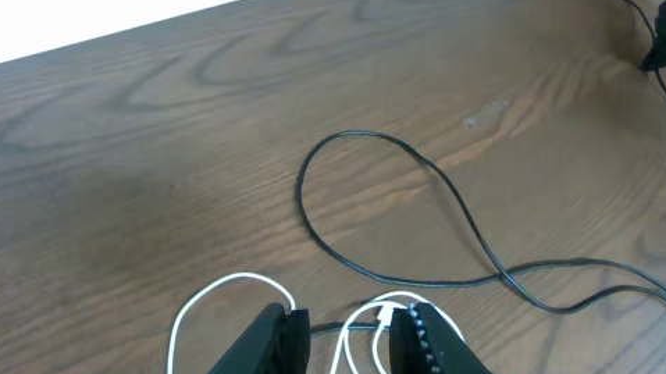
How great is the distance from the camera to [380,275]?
433 mm

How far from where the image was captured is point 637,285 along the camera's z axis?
0.48 metres

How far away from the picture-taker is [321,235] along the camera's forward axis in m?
0.45

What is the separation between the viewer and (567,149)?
22.06 inches

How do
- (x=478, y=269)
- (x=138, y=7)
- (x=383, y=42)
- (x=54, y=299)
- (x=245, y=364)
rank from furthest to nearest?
(x=383, y=42) → (x=138, y=7) → (x=478, y=269) → (x=54, y=299) → (x=245, y=364)

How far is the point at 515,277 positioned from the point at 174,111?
39.7 cm

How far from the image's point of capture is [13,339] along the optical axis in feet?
1.18

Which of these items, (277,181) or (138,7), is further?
(138,7)

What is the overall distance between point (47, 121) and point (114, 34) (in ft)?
0.45

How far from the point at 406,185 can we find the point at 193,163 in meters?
0.22

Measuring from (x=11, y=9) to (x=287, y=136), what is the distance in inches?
11.75

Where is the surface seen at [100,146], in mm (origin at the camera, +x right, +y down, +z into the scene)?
(-229, -40, 453)

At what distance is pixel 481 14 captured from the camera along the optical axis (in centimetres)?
67.2

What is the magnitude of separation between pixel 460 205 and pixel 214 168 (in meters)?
0.26

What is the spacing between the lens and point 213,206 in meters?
0.44

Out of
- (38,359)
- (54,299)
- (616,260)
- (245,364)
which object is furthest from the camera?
(616,260)

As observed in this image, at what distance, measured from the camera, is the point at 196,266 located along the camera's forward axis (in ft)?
1.35

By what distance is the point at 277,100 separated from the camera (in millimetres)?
521

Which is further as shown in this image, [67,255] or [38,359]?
[67,255]

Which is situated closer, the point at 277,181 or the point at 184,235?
the point at 184,235

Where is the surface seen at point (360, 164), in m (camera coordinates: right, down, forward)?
(0.031, -0.025, 0.495)

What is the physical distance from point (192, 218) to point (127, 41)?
0.808ft

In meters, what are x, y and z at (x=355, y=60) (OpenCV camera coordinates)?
(0.029, -0.163, 0.575)
